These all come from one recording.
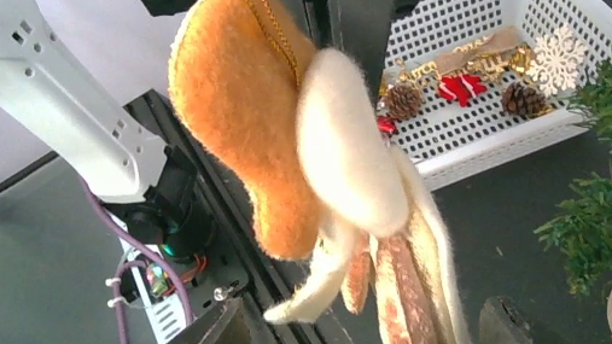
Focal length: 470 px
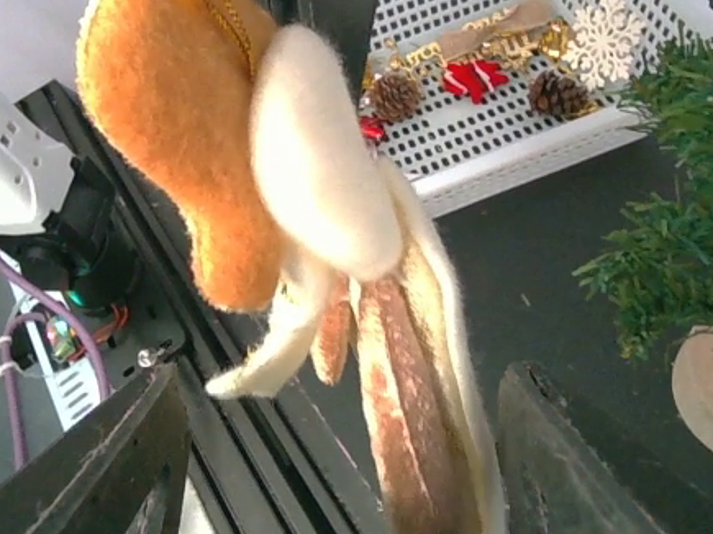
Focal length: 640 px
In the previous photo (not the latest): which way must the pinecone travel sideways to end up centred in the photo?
left

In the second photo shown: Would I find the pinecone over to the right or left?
right

